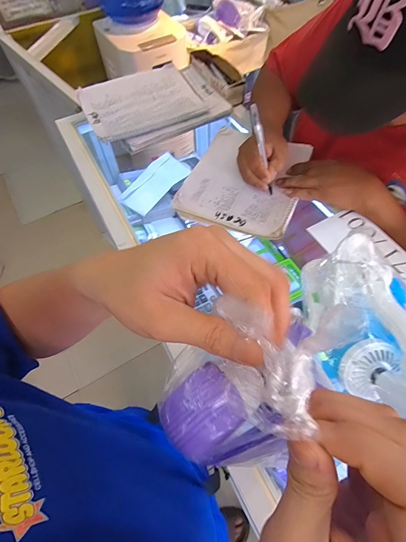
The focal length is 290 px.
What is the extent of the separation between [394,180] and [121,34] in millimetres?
1340

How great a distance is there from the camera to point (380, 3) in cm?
28.3

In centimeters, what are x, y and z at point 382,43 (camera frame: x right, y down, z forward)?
(18.5, -23.5, 29.9)

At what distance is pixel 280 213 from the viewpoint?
50.8cm

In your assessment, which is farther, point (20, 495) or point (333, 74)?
point (333, 74)

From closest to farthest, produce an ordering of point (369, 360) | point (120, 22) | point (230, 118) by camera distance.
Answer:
point (369, 360) < point (230, 118) < point (120, 22)

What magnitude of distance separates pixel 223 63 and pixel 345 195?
1.641ft

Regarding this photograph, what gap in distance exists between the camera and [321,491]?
12.6 cm

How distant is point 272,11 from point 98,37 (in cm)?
87.3

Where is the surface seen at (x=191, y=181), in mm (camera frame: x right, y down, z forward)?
(-22, -169, 547)

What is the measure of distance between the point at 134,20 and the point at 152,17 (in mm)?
81

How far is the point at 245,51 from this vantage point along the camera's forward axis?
4.879 ft

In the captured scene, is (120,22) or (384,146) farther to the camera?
(120,22)

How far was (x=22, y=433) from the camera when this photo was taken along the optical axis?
0.206 meters

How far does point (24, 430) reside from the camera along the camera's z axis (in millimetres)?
208

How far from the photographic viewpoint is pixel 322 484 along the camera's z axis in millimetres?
126

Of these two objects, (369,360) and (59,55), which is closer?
(369,360)

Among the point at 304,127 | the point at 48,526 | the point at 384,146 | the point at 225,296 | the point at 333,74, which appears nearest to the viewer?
the point at 225,296

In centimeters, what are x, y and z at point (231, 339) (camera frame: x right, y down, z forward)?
(1.5, 3.7, 15.6)

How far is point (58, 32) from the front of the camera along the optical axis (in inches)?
46.09

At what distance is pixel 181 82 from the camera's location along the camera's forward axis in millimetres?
690

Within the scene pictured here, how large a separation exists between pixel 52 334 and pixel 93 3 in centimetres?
161.5

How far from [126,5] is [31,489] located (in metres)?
1.533
